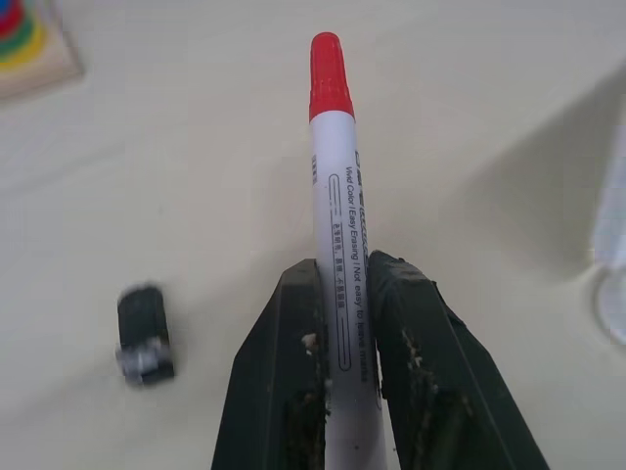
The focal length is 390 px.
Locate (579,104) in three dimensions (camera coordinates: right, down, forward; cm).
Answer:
(15.3, -7.6, 21.6)

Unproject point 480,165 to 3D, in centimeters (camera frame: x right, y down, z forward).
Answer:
(8.7, -3.7, 19.7)

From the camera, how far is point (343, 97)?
0.372 feet

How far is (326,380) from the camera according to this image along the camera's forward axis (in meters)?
0.07

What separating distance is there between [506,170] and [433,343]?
163 millimetres

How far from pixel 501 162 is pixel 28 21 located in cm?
30.4

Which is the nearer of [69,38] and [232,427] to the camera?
[232,427]

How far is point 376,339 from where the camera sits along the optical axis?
8.4cm

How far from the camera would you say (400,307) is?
0.07m

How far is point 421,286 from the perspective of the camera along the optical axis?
77 mm

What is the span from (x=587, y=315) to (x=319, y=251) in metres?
0.14

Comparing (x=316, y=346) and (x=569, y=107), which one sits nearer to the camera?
(x=316, y=346)

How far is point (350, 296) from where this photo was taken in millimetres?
87

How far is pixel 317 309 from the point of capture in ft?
0.24

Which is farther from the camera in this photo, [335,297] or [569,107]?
[569,107]

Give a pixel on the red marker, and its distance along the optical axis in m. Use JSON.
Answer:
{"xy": [339, 196], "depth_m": 0.099}

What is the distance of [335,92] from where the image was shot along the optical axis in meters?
0.11

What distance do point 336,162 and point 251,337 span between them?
0.05 meters
